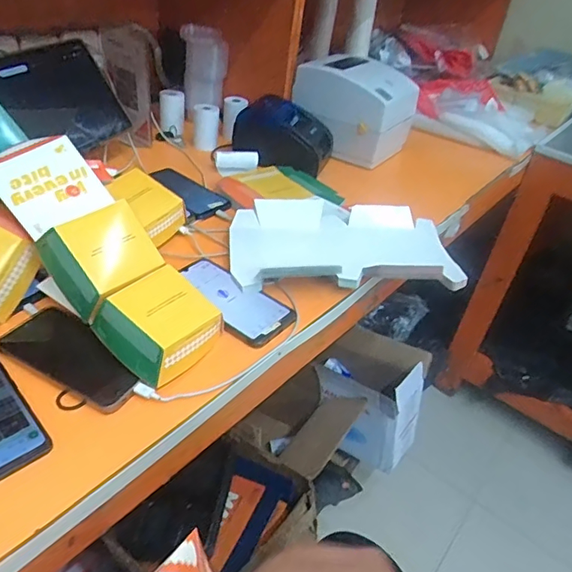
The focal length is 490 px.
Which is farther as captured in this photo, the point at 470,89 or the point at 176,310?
the point at 470,89

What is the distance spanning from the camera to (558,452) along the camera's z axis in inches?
57.92

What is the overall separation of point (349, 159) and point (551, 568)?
124.8 centimetres

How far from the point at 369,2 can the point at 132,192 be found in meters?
0.872

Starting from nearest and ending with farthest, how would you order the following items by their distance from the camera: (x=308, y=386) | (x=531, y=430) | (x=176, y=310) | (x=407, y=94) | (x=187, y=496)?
(x=176, y=310)
(x=187, y=496)
(x=407, y=94)
(x=308, y=386)
(x=531, y=430)

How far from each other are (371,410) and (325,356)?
0.217 metres

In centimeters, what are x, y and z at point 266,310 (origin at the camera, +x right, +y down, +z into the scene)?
(-2.4, 3.0, 61.5)

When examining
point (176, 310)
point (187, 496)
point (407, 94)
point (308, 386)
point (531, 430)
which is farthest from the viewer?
point (531, 430)

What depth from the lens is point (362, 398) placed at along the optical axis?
1069mm

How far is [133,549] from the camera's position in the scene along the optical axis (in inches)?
32.74

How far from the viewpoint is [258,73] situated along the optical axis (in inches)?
40.71

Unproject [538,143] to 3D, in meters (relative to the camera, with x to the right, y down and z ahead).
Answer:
(0.606, -0.343, 1.181)

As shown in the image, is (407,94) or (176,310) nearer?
(176,310)

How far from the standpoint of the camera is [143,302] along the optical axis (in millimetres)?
523

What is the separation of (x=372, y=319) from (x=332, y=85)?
72.1 centimetres

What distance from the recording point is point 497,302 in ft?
4.467

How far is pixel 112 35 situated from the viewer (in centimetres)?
88.6

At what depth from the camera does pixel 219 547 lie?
2.833ft

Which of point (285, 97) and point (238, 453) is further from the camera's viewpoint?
point (285, 97)

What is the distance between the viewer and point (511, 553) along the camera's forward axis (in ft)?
4.677

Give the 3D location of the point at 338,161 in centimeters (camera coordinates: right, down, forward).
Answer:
(11.3, -27.0, 106.3)

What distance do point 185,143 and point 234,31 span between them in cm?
25.4

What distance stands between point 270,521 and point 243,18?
3.201 ft
